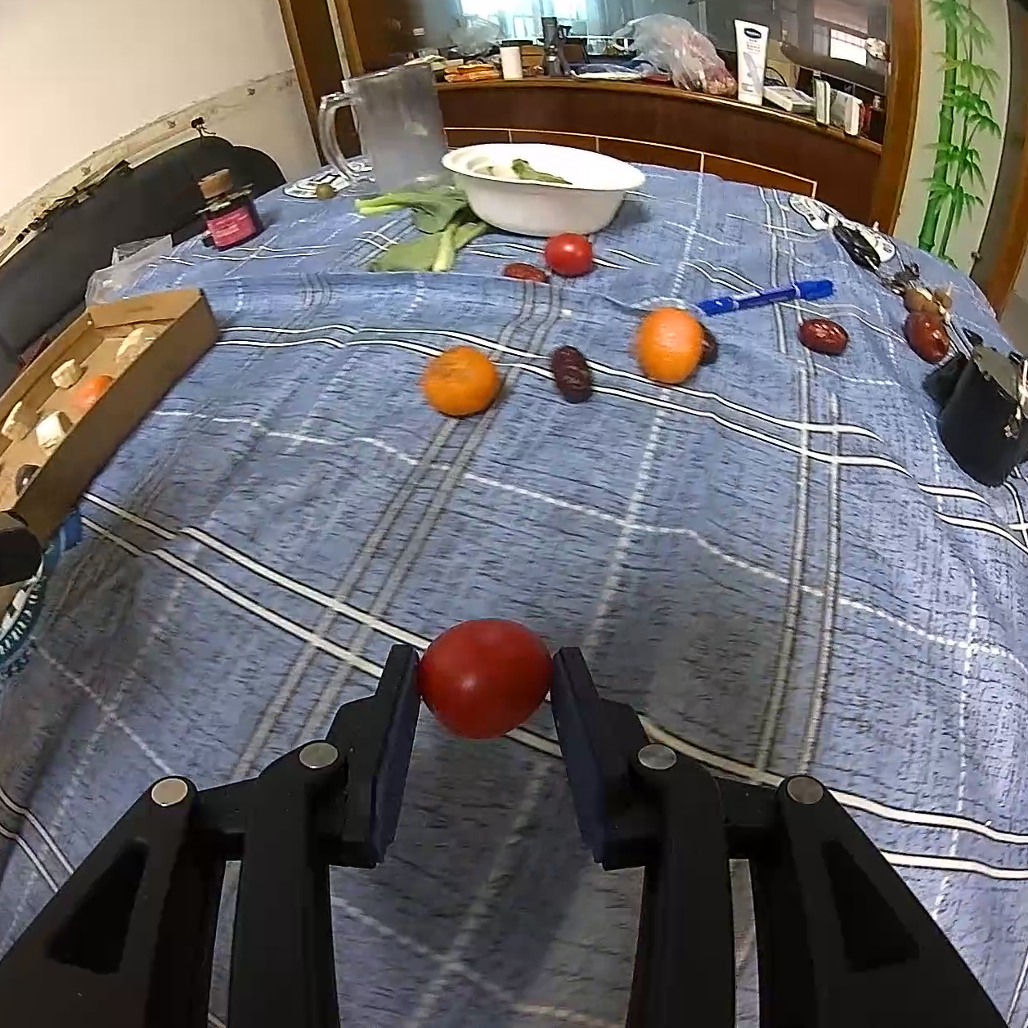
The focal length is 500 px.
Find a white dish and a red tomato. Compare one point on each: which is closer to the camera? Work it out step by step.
White dish: pixel (526, 206), depth ≈ 29.3 cm
Red tomato: pixel (485, 675), depth ≈ 10.6 cm
Depths: 10.6 < 29.3
Closer: red tomato
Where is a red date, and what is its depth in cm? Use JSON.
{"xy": [821, 335], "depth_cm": 22.1}
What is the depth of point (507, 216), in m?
0.31
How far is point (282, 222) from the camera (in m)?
0.46
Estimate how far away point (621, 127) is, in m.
0.66
